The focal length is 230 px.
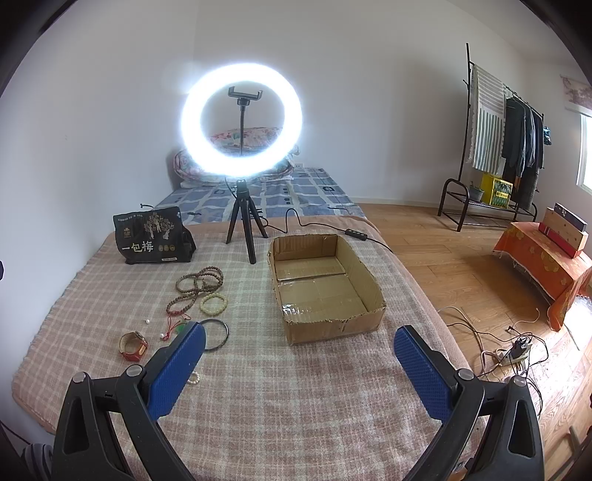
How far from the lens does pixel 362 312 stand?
39.8 centimetres

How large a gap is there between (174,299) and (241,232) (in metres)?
0.324

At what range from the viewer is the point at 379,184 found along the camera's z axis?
6.070ft

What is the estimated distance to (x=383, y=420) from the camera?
23.3cm

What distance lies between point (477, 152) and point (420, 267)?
1230mm

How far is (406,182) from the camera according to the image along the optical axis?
1.843m

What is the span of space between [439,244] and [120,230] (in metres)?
1.680

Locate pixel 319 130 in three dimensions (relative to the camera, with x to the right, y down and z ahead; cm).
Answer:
(17.1, -99.0, 158.1)

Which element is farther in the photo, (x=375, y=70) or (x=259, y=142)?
(x=375, y=70)

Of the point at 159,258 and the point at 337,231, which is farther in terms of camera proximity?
the point at 337,231

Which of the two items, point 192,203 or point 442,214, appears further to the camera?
point 442,214

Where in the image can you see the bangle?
(218, 333)

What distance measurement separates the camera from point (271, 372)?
0.307 m

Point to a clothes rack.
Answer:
[500,141]

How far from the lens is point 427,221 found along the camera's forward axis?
5.392ft

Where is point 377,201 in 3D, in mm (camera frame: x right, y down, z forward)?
(730, -502, 1941)

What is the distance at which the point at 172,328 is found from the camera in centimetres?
36.1

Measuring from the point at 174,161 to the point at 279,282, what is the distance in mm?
1109

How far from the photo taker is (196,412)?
0.239 metres
